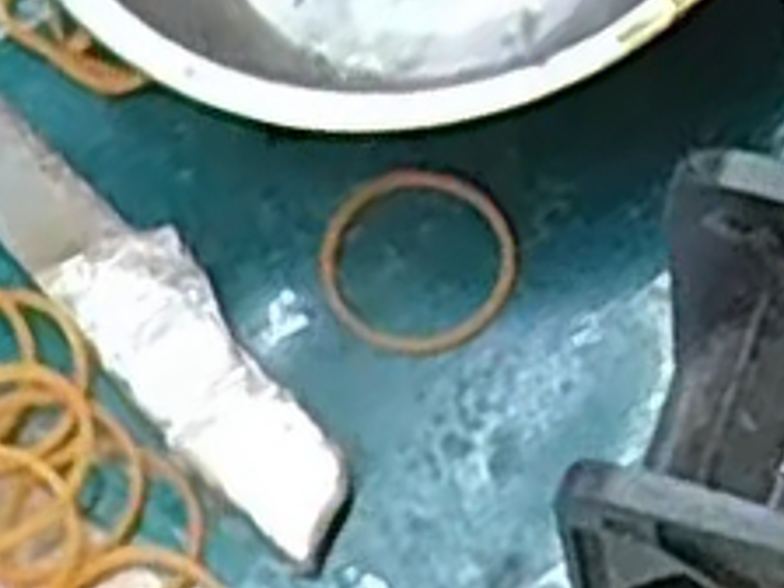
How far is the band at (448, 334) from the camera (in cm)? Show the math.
Edge pixels: (316, 263), (520, 263)
Physical span ≈ 3.4 cm
Span in pixels = 520 - 316 = 204 px
Focal length ≈ 1990 px
Distance from the camera = focal length * physical span / span in pixels = 1990 * 3.4 / 204 = 33.2 cm
